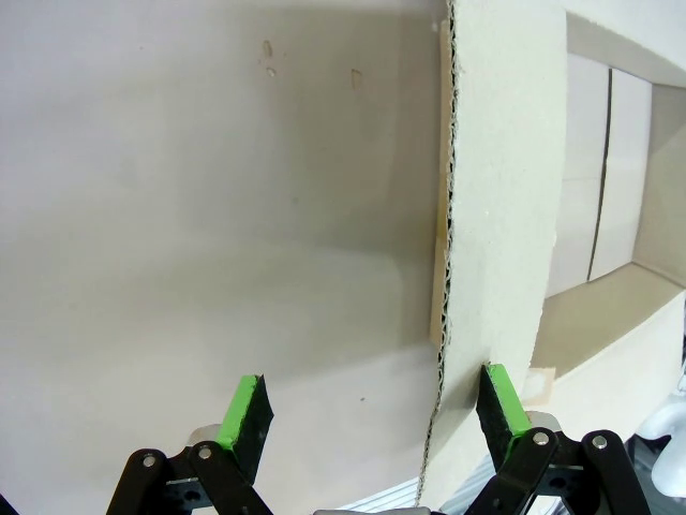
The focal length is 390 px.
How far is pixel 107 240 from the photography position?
20.1cm

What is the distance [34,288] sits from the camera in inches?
7.43

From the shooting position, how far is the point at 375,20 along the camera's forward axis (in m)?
0.21

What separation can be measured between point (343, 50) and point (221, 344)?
20.7 centimetres

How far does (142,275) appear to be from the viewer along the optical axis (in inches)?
8.49

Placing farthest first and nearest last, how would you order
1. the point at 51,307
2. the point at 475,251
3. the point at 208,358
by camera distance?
the point at 208,358
the point at 51,307
the point at 475,251

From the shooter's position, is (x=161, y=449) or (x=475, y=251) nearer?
(x=475, y=251)

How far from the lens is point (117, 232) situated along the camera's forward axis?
0.660 feet

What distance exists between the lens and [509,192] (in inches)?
5.19

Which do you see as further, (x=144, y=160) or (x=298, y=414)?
(x=298, y=414)

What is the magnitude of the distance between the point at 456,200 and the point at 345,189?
0.14m

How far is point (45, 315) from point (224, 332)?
0.12 meters

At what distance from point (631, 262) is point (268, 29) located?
0.52 metres

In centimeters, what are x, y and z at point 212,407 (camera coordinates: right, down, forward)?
(-9.8, 10.8, 26.7)

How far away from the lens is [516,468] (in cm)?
8.0

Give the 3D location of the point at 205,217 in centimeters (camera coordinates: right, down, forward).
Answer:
(-8.2, -2.7, 22.0)

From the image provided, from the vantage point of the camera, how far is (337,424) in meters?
0.32

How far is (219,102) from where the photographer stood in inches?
7.87

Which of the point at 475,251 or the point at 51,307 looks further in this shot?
the point at 51,307

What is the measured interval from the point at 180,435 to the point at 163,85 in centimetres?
24.7

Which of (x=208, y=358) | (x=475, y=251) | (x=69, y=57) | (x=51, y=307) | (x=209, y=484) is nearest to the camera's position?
(x=209, y=484)

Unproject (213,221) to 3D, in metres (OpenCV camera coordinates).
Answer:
(-0.077, -0.025, 0.223)

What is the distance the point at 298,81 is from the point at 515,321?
0.576 feet
